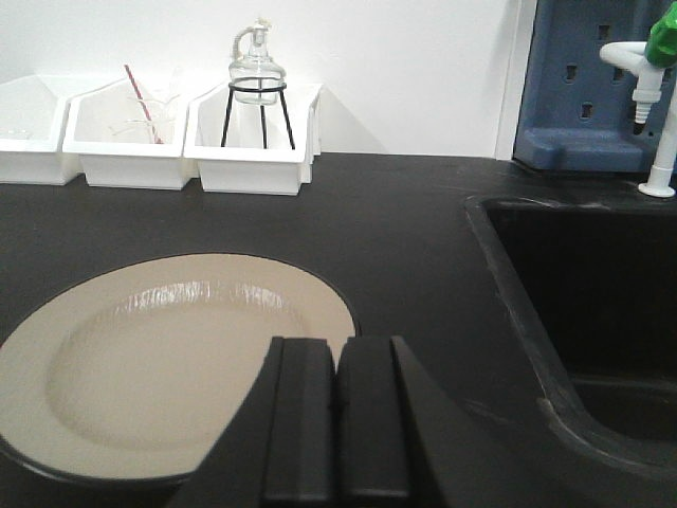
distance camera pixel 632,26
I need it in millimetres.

Approximately 761 millimetres.

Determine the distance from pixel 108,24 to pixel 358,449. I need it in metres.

It's about 0.911 metres.

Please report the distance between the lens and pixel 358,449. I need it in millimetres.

83 millimetres or so.

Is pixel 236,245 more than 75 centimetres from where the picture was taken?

no

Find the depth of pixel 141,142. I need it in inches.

It's about 31.6 inches away.

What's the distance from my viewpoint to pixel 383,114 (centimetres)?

Somewhere near 86.7 centimetres.

